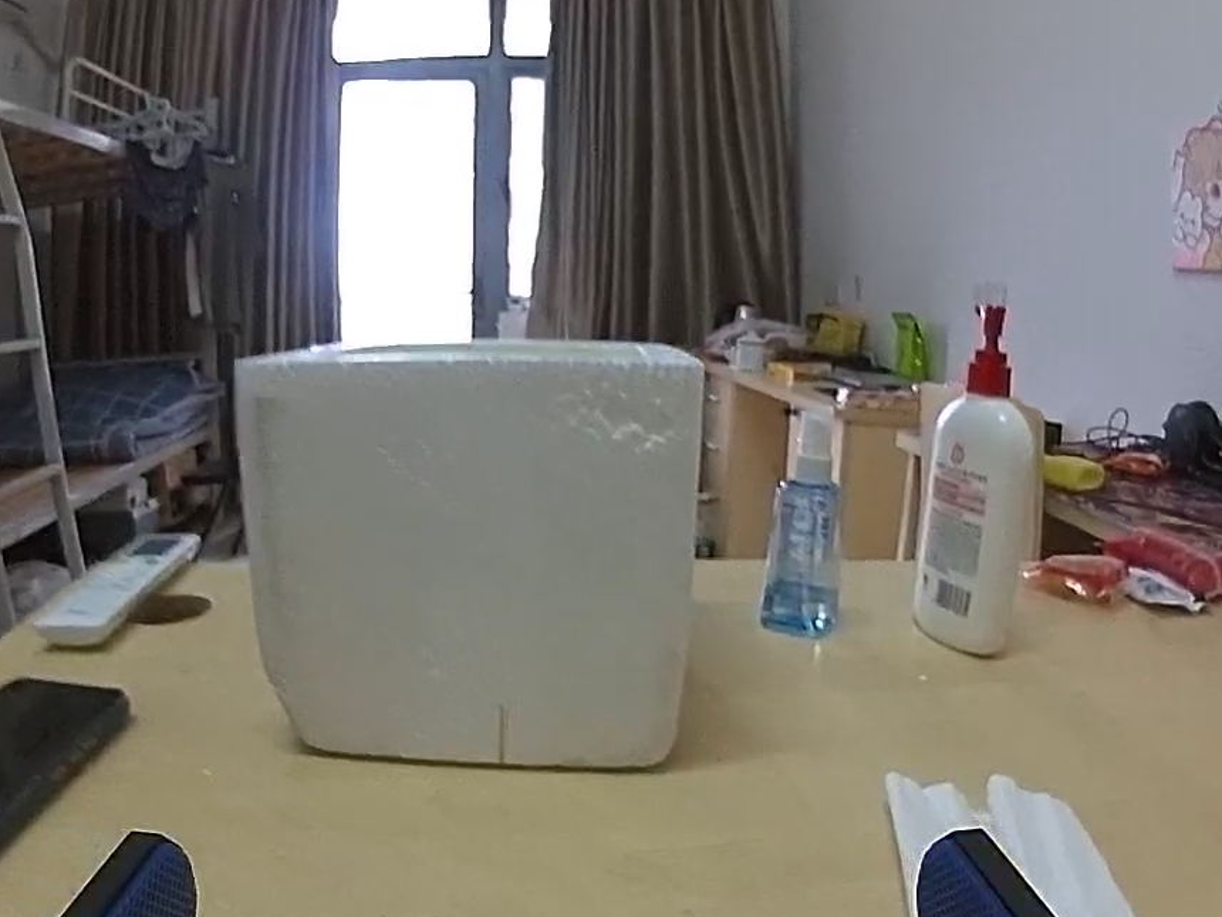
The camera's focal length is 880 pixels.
Operator: The white lotion bottle stays where it is. Does the white foam box at 472,532 need to be moved left or right to reach it?
Robot: right
Operator: Is the white foam box at 472,532 less than 370mm wide from edge to edge?
Robot: yes
